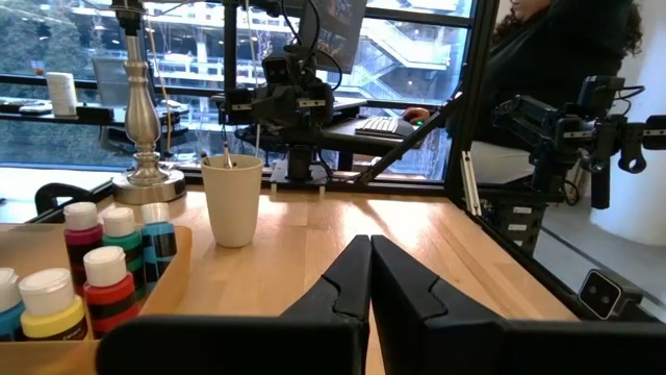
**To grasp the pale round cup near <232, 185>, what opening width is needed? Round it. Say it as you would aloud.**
seven centimetres

